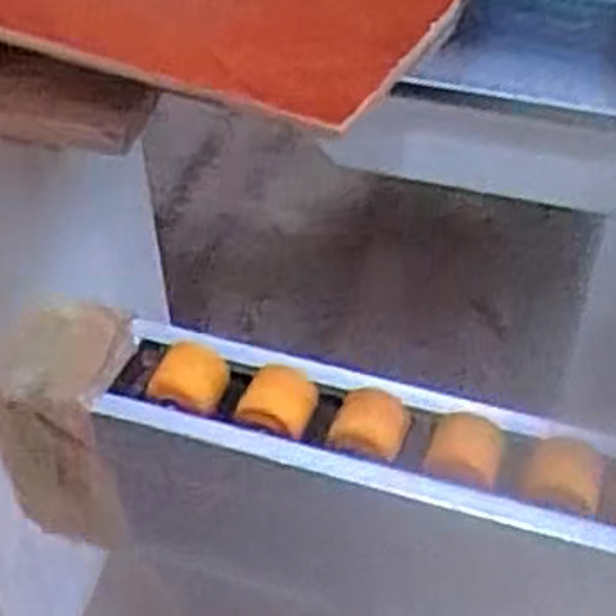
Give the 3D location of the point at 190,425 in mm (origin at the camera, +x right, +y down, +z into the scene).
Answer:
(-45, 46, 423)

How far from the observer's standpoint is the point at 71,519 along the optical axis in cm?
47.4

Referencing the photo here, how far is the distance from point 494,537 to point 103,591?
1012mm

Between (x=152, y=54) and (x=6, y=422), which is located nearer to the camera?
(x=6, y=422)

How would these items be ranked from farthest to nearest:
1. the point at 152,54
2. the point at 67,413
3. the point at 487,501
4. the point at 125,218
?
the point at 125,218
the point at 152,54
the point at 67,413
the point at 487,501

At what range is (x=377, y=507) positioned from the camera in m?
0.41

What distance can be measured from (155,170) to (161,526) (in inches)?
59.14

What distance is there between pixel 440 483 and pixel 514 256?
4.700ft

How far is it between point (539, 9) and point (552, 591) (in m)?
0.42

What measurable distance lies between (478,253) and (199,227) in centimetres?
49.2

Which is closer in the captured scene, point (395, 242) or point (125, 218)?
point (125, 218)

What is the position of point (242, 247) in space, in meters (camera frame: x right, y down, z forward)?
(-0.114, -0.104, 1.933)

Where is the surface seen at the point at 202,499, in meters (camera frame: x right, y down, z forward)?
(-0.043, 0.078, 0.442)

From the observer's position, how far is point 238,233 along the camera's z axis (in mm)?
1932

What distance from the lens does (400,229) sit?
182.7cm

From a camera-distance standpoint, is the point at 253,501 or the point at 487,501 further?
the point at 253,501

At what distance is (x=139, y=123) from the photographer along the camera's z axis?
67.9cm

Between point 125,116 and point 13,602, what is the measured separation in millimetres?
663

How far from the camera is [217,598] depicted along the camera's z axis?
1.30 meters

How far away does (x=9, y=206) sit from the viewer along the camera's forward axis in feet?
3.41

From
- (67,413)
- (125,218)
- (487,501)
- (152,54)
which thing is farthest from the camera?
(125,218)

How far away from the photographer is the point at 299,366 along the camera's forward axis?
1.455ft

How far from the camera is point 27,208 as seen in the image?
41.53 inches
